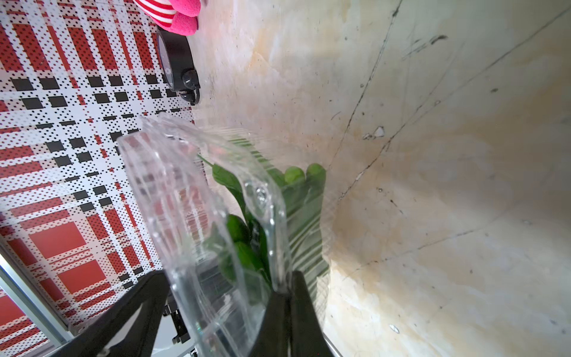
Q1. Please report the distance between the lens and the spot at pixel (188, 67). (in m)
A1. about 0.394 m

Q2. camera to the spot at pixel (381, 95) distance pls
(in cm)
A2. about 11.9 cm

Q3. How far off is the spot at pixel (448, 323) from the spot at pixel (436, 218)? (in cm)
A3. about 6.5 cm

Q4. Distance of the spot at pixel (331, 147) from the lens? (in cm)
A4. about 16.1 cm

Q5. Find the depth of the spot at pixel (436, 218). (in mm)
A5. about 113 mm

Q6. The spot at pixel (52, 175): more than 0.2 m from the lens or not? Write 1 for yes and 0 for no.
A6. 1

